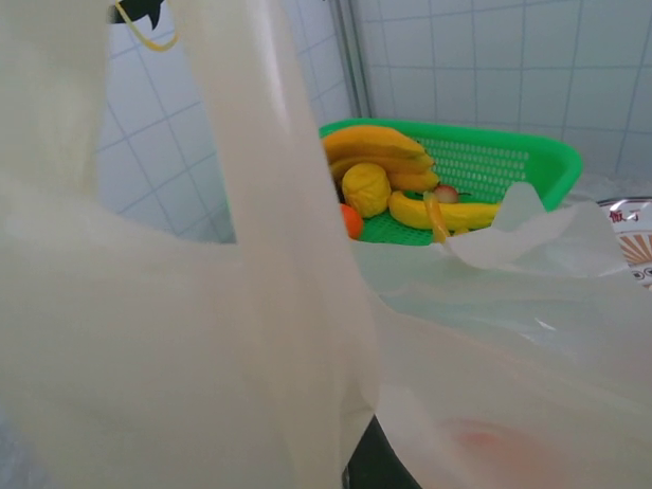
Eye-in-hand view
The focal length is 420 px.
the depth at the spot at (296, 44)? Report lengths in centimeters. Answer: 69.0 cm
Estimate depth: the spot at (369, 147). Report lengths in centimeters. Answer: 55.1 cm
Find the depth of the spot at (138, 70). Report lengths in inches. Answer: 20.3 in
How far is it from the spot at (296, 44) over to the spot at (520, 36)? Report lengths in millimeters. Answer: 343 mm
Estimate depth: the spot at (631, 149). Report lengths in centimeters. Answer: 58.5 cm
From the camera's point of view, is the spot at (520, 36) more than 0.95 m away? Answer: no
